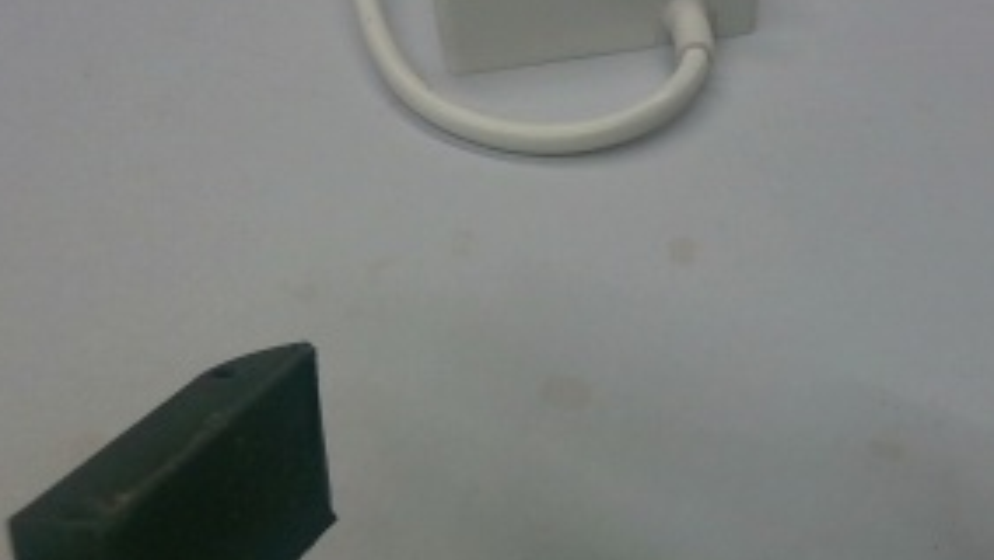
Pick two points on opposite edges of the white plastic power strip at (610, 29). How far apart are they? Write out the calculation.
True size ≈ 10.4 cm
Edges: (365, 29), (750, 29)
Apparent size = 750 - 365 = 385 px
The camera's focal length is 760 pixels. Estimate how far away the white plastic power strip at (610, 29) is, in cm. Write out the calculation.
Distance from the camera = focal length × true size / apparent size = 760 × 10.4 / 385 = 20.5 cm
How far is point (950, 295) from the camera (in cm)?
15.5
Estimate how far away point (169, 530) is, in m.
0.064
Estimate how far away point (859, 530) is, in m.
0.127
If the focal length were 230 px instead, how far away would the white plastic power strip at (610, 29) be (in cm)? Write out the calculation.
Distance from the camera = focal length × true size / apparent size = 230 × 10.4 / 385 = 6.2 cm
